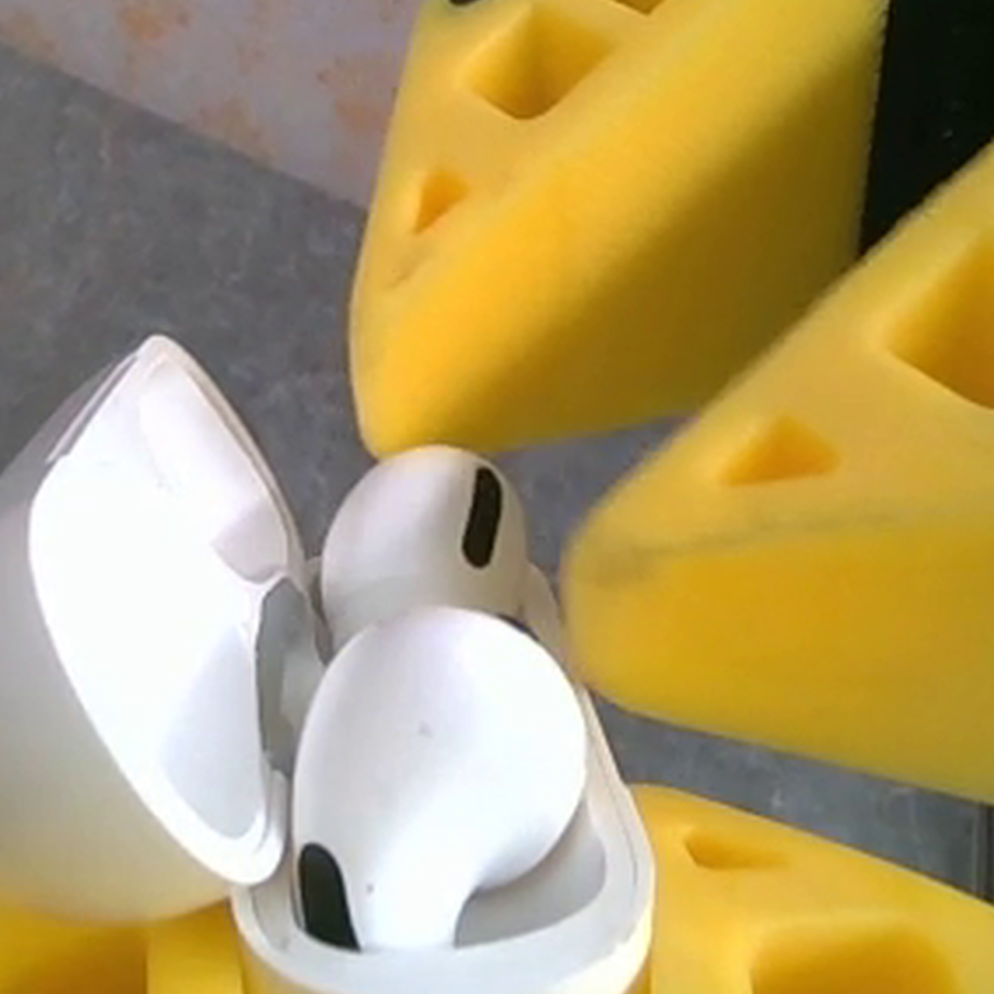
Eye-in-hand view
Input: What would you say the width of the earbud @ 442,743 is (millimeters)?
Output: Around 14 millimeters across.
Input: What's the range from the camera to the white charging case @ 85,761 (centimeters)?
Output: The white charging case @ 85,761 sits about 5.7 centimeters away.
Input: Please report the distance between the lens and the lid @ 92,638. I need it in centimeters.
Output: Looks like 6.1 centimeters.
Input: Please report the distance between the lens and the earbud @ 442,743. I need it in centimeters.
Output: Estimated at 6.6 centimeters.
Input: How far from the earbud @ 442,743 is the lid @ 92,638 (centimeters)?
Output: Just about 1.7 centimeters.
